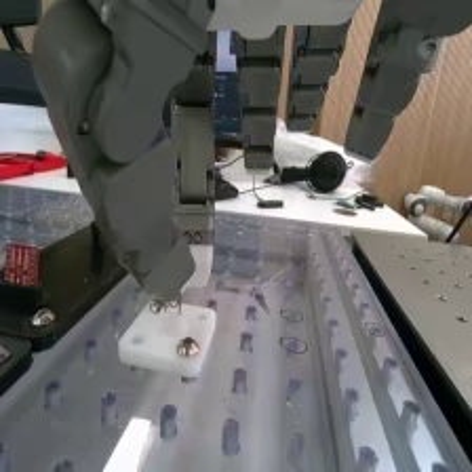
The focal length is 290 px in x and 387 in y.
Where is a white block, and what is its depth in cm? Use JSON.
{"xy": [152, 340], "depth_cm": 13.5}
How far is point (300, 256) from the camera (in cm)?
26.2
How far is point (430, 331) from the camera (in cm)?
17.5
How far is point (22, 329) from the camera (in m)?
0.134
